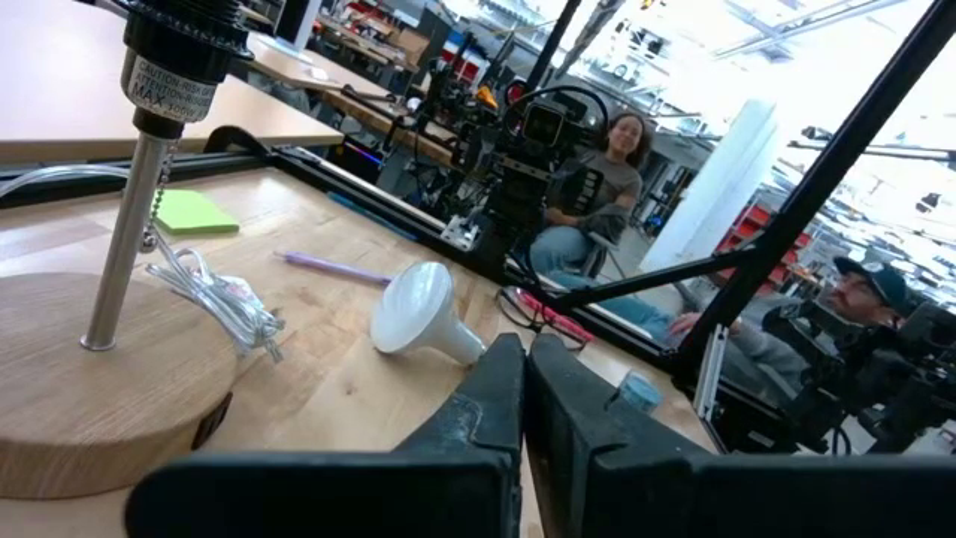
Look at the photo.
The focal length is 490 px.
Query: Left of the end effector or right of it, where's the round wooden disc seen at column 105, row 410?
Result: Left!
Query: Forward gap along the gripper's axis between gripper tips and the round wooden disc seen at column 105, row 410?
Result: The round wooden disc seen at column 105, row 410: 0.091 meters.
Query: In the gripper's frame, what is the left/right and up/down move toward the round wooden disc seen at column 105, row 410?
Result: You'd move 0.186 meters left and 0.081 meters down.
